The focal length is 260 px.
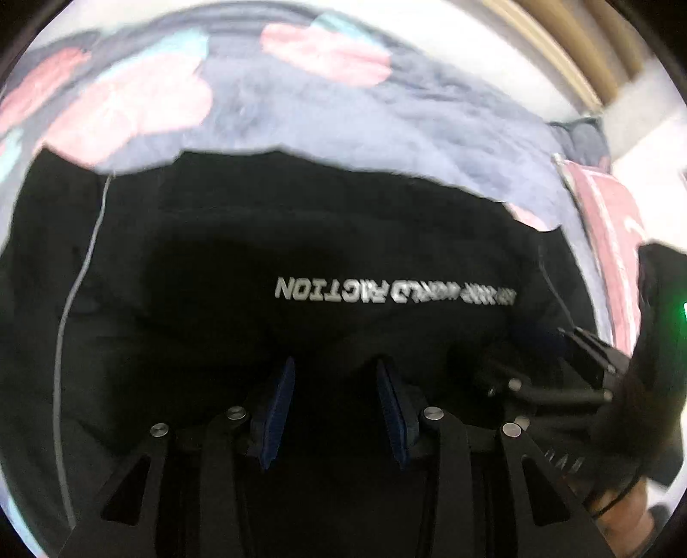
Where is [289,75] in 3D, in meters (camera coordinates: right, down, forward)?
(-0.086, -0.375, 0.339)

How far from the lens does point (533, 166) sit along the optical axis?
47.5cm

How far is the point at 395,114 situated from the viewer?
0.387 meters

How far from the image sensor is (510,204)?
0.400 metres

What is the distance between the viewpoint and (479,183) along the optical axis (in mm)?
391

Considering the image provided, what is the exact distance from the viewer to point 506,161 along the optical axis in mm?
439

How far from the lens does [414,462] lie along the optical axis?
0.212 feet

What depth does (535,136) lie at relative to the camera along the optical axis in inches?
21.14

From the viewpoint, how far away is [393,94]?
406 mm

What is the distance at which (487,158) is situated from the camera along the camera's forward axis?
1.382 ft

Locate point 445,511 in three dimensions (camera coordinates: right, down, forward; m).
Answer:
(0.023, 0.048, 0.040)
